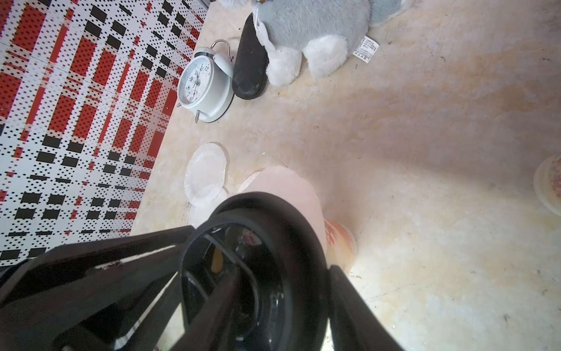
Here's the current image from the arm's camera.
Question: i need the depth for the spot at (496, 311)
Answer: 175 millimeters

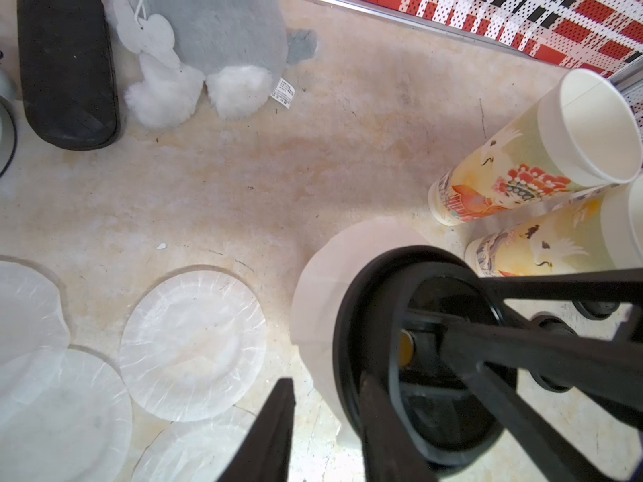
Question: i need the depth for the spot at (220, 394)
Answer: 245 millimeters

